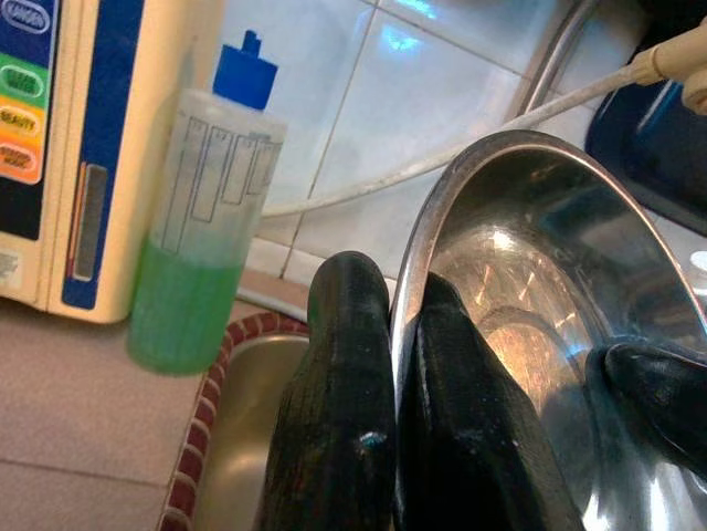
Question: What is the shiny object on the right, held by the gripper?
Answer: It is a stainless steel bowl.

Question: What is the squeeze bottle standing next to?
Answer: a cream and blue machine

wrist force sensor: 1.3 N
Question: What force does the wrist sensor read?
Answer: 1.3 N

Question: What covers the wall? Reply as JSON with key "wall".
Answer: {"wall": "white tiles"}

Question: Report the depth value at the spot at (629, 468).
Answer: The distance between the lens and the spot at (629, 468) is 16.9 centimeters.

